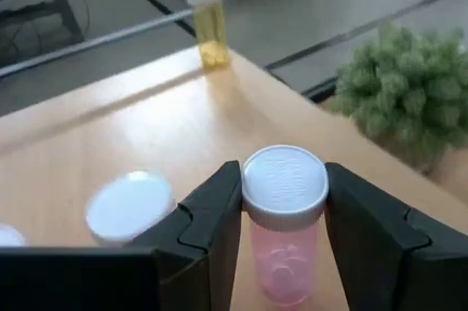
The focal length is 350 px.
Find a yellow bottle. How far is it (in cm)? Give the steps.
Location: (208, 24)
Edge pixels: (195, 28), (224, 24)
Apparent span = sqrt((224 - 195)^2 + (28 - 24)^2) = 29 px
Real span ≈ 2.3 cm
Distance = focal length * real span / apparent span = 350 * 2.3 / 29 = 27.8 cm
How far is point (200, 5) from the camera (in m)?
0.254
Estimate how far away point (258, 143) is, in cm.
21.1
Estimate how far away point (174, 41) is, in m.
2.520
